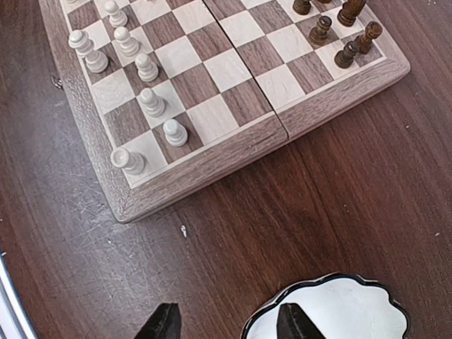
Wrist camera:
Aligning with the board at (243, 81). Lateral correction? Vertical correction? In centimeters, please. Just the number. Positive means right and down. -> (+1.3, -5.0)
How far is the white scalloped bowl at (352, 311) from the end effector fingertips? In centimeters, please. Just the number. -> 14.8
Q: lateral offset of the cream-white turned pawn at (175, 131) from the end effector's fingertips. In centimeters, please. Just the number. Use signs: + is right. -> -3.5
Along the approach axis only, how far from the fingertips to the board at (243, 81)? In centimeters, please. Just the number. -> 17.0
